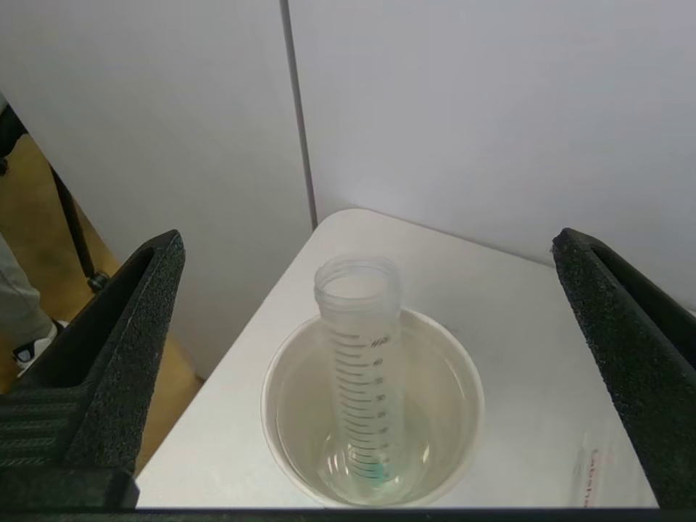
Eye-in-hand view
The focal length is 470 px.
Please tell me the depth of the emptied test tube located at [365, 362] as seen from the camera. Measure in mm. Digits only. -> 197
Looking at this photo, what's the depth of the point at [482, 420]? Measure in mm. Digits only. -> 161
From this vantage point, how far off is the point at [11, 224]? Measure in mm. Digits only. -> 1555
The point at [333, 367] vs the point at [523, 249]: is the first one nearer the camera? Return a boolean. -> true
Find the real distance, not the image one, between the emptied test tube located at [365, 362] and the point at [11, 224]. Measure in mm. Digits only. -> 1797
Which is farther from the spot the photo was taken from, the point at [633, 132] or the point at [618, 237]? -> point at [618, 237]
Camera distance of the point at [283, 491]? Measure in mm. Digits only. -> 245
